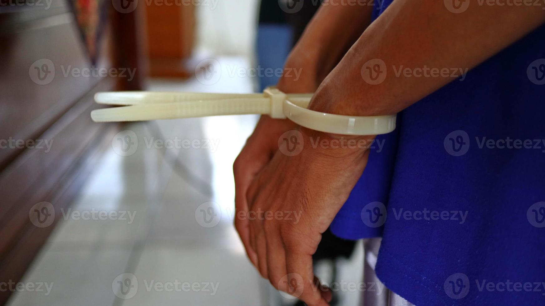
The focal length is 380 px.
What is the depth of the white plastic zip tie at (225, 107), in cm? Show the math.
Endpoints: (94, 101), (395, 116)
Actual size ~ 28.4 cm
Apparent size = sqrt((395 - 94)**2 + (116 - 101)**2) = 301 px
Distance = focal length * actual size / apparent size = 380 * 28.4 / 301 = 35.9 cm
